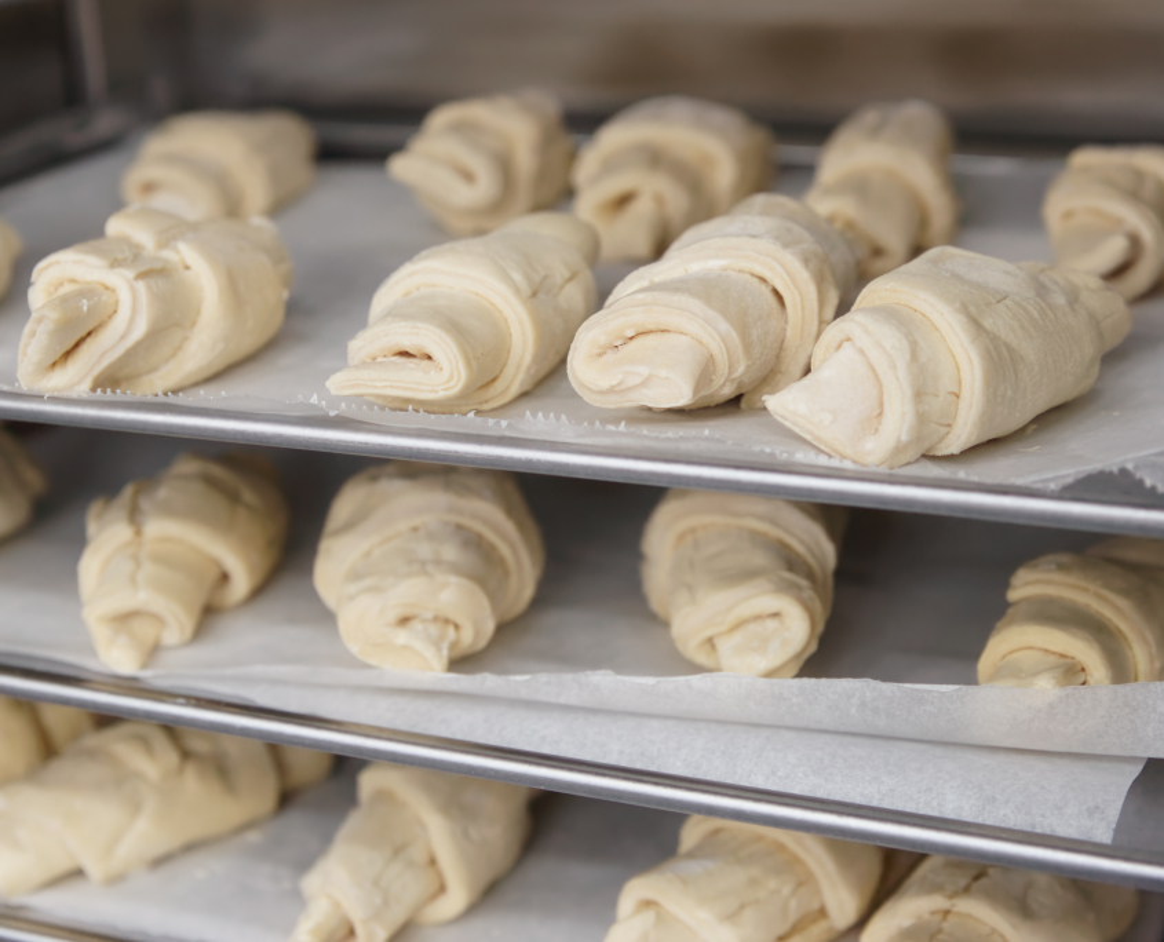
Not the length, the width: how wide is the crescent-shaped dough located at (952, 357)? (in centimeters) Looks like 5.5 centimeters.
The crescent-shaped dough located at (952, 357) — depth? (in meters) Somewhere near 0.533 meters.
